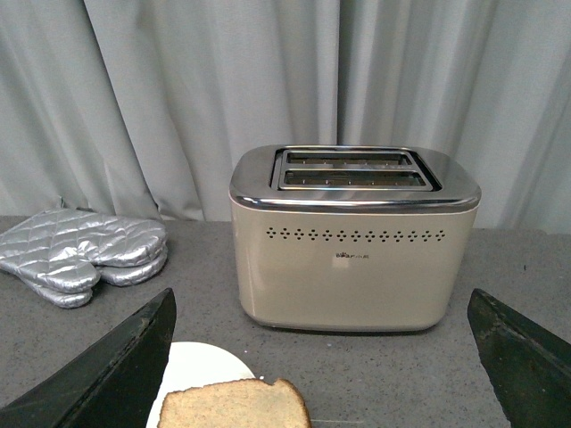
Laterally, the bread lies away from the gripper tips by 2.1 inches left.
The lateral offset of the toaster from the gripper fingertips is 2.1 inches right.
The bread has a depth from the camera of 12.3 inches.
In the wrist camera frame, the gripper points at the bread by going down.
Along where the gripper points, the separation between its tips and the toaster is 8.1 inches.
